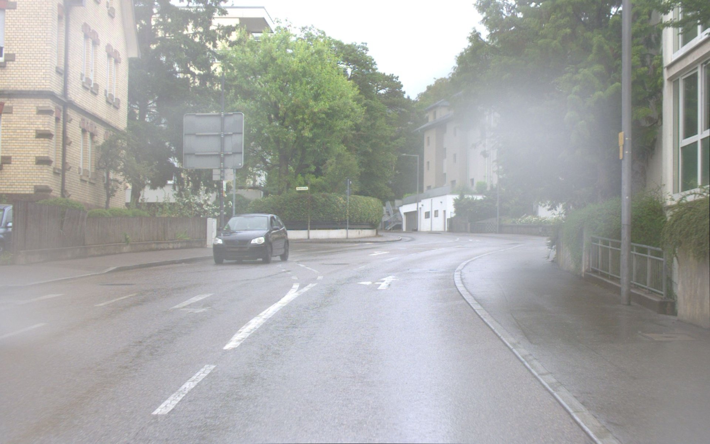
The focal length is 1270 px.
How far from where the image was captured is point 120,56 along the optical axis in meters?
45.4

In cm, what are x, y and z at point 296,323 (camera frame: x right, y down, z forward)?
(-74, 138, 1662)

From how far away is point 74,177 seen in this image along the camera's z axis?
39.0 meters

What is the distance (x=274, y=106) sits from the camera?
221 feet

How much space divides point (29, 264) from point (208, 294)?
9.82 meters

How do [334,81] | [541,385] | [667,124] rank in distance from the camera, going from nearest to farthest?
[541,385], [667,124], [334,81]

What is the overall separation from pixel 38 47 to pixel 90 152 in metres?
4.41

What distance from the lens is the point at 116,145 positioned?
4264cm

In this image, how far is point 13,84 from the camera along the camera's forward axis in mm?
37409

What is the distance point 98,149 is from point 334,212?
25.9 m

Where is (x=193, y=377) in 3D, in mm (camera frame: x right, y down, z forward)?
(-1442, 1444, 11518)

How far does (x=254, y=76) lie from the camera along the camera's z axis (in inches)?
2681

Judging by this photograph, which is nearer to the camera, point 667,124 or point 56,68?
point 667,124

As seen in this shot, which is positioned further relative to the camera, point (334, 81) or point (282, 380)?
point (334, 81)

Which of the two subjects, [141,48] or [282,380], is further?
[141,48]

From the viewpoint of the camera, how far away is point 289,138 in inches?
2641

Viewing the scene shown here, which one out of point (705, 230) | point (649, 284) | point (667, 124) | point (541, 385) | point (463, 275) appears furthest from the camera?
point (463, 275)

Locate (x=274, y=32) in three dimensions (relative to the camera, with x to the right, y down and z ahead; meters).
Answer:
(-4.83, -11.45, 78.80)

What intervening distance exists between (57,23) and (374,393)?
29.3m

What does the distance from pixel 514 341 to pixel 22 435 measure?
22.8ft

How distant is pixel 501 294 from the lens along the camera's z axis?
21.8 metres

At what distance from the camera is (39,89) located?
37375mm

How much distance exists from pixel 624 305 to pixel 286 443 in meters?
12.4
